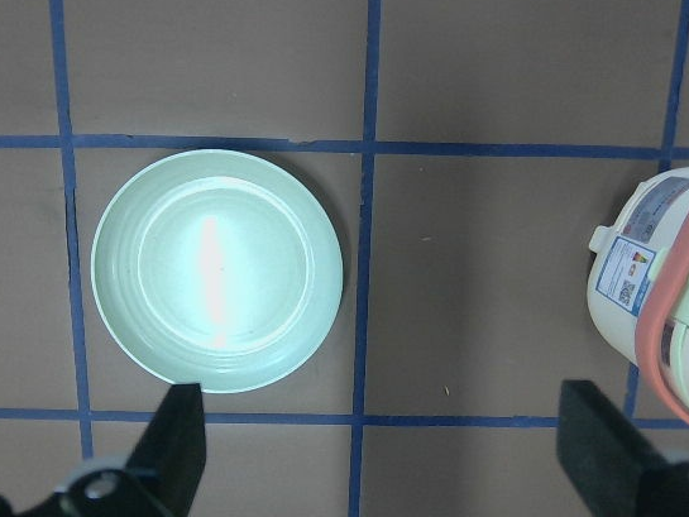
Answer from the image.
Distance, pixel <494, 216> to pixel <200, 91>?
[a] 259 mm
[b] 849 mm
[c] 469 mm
a
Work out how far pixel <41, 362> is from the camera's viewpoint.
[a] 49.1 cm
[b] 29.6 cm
a
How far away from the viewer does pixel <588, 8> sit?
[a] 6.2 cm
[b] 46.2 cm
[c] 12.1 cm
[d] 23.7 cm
b
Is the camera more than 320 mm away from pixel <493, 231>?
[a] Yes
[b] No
a
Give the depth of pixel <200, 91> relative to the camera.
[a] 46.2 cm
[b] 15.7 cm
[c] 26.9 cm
a
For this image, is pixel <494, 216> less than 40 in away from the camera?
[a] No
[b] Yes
b
